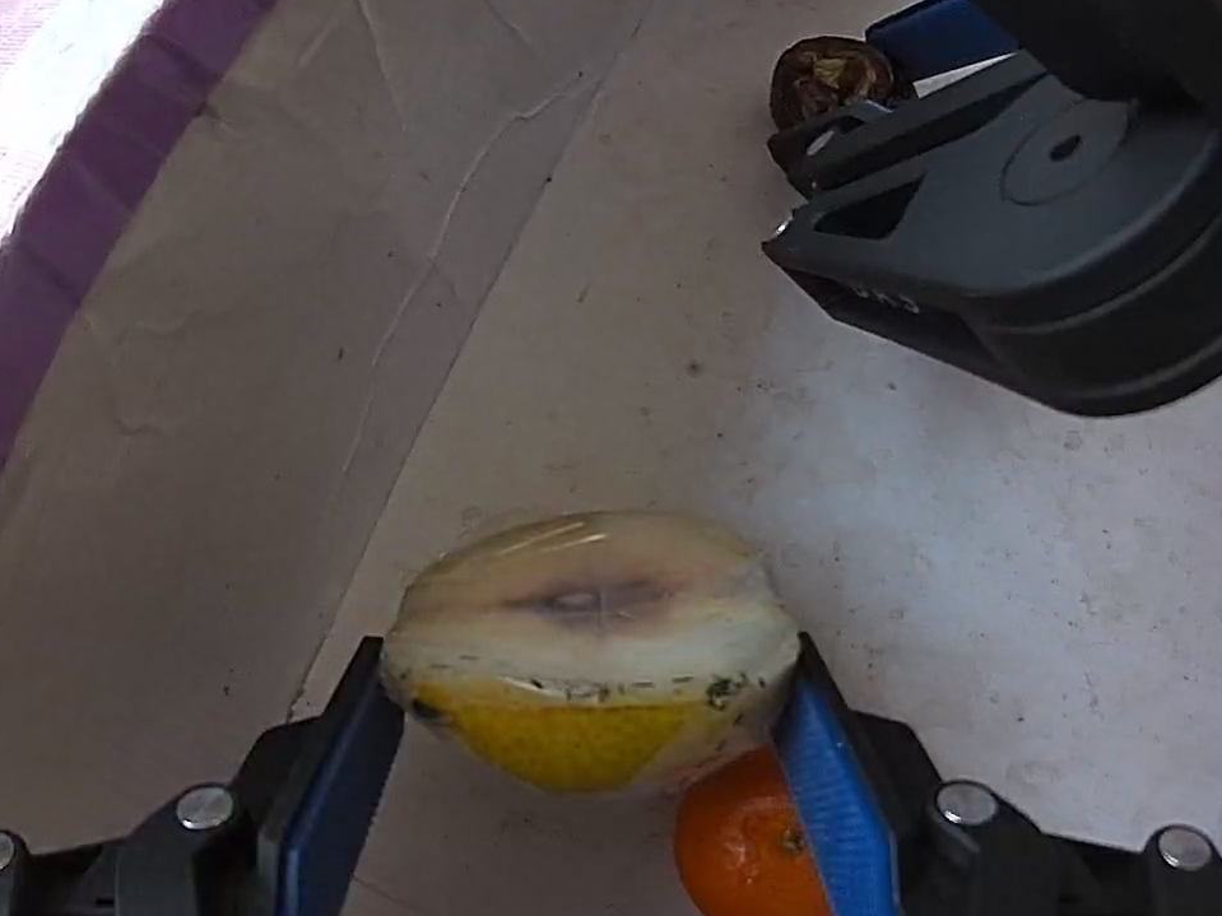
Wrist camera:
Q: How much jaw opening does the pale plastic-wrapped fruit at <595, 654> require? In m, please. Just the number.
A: 0.058
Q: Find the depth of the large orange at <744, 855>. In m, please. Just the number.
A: 0.121
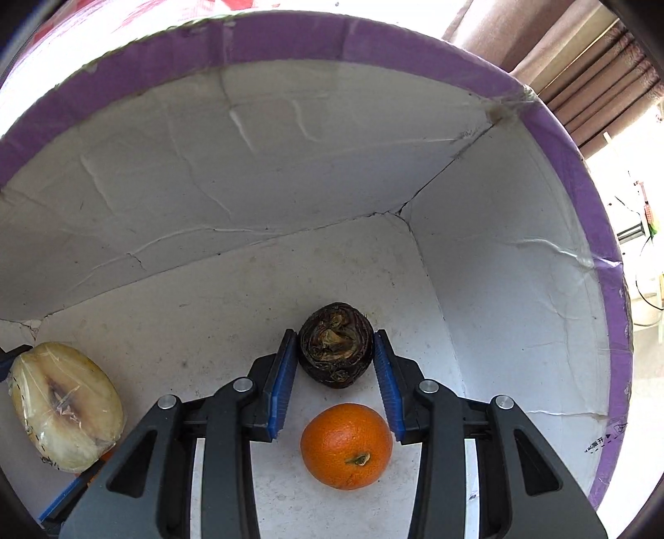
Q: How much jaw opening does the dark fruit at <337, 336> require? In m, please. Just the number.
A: 0.035
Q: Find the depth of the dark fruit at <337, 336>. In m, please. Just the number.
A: 0.109
